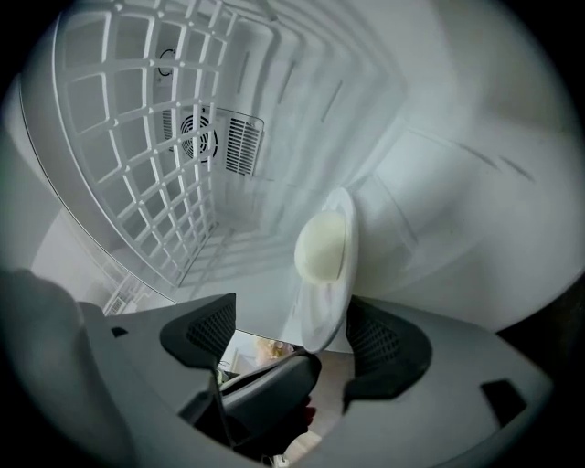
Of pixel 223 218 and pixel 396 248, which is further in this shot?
pixel 223 218

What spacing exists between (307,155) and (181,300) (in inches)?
12.38

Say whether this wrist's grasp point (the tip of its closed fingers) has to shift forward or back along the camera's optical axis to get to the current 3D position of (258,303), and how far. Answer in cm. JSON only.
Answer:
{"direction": "forward", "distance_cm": 12.6}

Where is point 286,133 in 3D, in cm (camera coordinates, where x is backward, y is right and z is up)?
(-16.8, -0.7, 13.3)

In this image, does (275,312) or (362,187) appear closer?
(362,187)

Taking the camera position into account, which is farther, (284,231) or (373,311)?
(284,231)

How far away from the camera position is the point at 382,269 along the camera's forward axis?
0.306 feet

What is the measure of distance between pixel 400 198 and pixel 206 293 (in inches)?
11.88

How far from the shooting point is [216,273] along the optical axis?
0.237 meters

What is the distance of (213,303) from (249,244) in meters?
0.238

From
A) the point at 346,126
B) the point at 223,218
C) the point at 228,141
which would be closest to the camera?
the point at 346,126

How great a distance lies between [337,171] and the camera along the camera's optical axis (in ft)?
0.628

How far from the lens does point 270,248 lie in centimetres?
31.1

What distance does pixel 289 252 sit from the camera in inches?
12.65

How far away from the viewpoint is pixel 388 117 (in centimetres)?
11.8

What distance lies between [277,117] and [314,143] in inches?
2.45

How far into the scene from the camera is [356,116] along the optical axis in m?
0.132

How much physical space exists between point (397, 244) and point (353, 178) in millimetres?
130

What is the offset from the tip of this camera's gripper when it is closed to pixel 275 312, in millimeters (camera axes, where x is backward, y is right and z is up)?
(-125, -23, -98)

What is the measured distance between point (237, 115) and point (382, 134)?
0.197 metres

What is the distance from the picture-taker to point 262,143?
183mm

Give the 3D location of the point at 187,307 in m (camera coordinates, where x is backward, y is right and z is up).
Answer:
(-0.052, -0.050, -0.037)

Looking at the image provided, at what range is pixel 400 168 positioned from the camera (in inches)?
3.88

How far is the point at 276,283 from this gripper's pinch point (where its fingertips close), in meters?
0.170

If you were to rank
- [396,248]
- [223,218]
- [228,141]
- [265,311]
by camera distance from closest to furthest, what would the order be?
1. [396,248]
2. [228,141]
3. [265,311]
4. [223,218]

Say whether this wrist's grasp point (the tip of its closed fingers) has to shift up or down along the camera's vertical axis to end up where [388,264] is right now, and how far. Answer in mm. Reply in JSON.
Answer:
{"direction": "up", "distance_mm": 27}

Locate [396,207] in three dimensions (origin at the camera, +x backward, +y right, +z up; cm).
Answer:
(-9.7, 8.5, 1.8)
